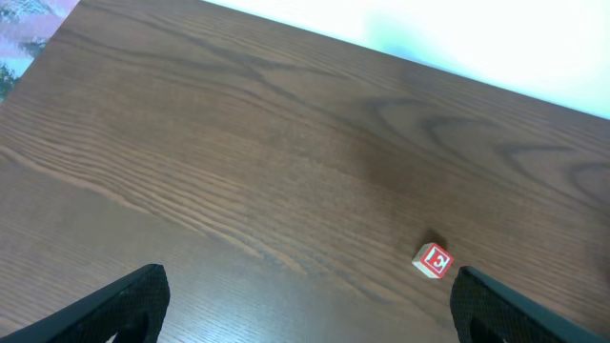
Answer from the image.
The side offset from the fingertips to the red-faced cube works out to one hundred forty-seven millimetres to the right.
The distance between the camera and the red-faced cube comes out to three hundred fifty-nine millimetres.
